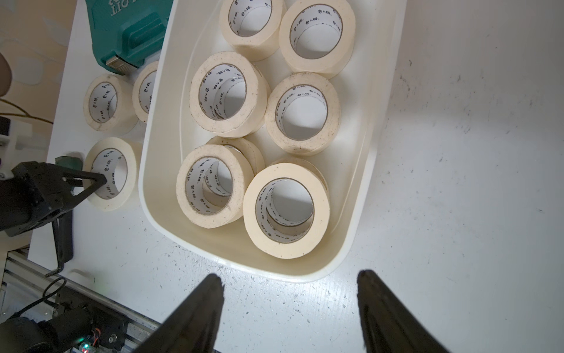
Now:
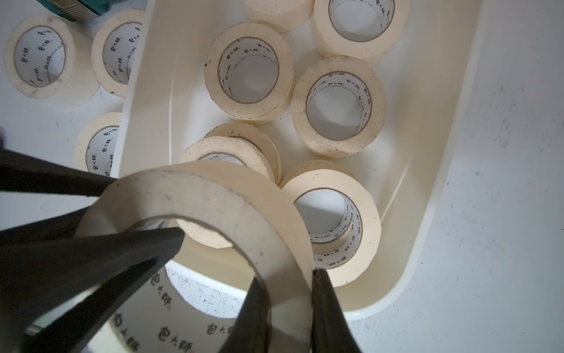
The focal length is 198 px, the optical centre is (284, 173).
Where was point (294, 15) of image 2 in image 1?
[265, 46]
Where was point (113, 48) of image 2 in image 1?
[145, 90]
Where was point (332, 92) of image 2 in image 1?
[302, 102]
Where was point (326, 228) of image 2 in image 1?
[302, 216]
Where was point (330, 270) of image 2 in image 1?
[289, 244]
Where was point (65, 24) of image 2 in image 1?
[117, 78]
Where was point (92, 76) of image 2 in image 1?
[133, 111]
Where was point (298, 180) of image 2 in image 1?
[263, 172]
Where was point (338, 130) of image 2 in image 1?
[308, 132]
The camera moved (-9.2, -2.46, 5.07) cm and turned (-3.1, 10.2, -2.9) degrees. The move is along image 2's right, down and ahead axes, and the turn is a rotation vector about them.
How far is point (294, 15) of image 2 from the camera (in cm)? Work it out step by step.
Same point in image 1: (265, 46)
Lens distortion: small, but non-square pixels can throw off triangulation
Estimated depth ≈ 26.2 cm
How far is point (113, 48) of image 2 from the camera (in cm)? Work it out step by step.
Same point in image 1: (145, 90)
Lens distortion: small, but non-square pixels can throw off triangulation
Estimated depth ≈ 27.9 cm
